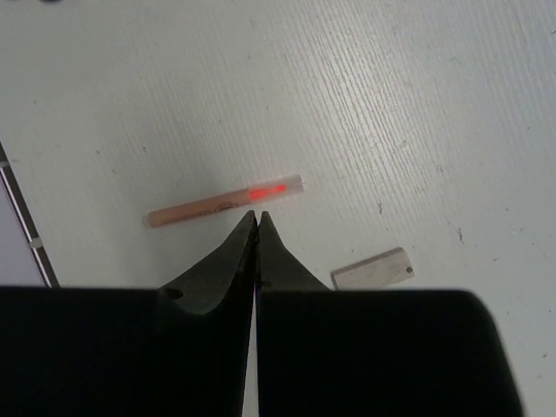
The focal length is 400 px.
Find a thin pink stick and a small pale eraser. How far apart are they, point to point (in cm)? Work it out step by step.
Thin pink stick: pixel (228, 199), depth ≈ 29.0 cm
Small pale eraser: pixel (372, 268), depth ≈ 28.6 cm
Gap in the image plane ≈ 11.4 cm
Depth gap = 29.0 - 28.6 = 0.4 cm
Straight-line distance = sqrt(gap in the image plane^2 + depth gap^2) = sqrt(11.4^2 + 0.4^2) = 11.4 cm
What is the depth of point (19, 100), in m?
0.298
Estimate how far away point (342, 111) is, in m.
0.289
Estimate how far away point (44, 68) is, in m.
0.296
